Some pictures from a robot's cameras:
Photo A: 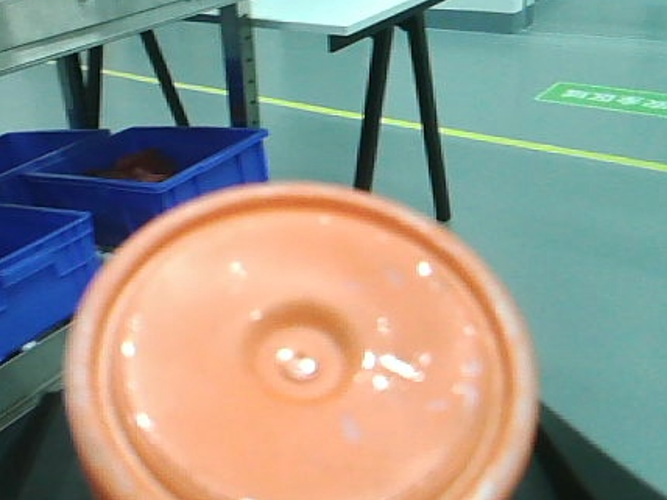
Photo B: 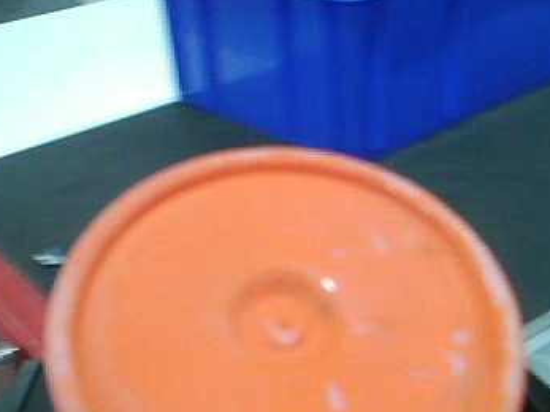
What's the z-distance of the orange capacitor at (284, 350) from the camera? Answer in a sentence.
The orange capacitor at (284, 350) lies at roughly 83 mm from the camera.

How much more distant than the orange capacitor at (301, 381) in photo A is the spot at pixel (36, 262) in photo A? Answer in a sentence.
Measured from the camera, the spot at pixel (36, 262) in photo A sits behind the orange capacitor at (301, 381) in photo A by 928 mm.

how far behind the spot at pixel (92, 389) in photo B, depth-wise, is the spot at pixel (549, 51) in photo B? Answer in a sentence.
Taking the spot at pixel (92, 389) in photo B as the reference, the spot at pixel (549, 51) in photo B is farther away by 794 mm.

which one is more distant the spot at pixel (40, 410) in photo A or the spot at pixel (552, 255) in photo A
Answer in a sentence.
Of the spot at pixel (40, 410) in photo A and the spot at pixel (552, 255) in photo A, the camera is farther from the spot at pixel (552, 255) in photo A.

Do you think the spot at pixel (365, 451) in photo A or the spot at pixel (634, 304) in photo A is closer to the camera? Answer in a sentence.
For the spot at pixel (365, 451) in photo A versus the spot at pixel (634, 304) in photo A, closer to the camera is the spot at pixel (365, 451) in photo A.

